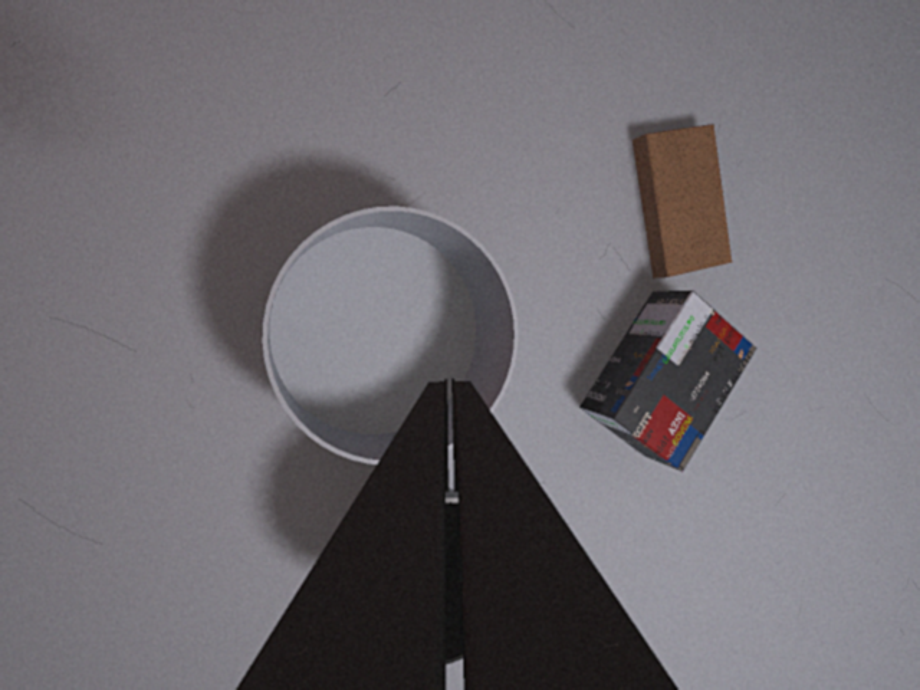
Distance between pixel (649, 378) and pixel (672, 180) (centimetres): 12.2
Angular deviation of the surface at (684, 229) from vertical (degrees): 90
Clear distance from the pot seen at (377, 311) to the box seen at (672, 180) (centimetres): 12.1
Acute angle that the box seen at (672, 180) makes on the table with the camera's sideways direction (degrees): 78
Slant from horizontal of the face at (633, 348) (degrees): 90
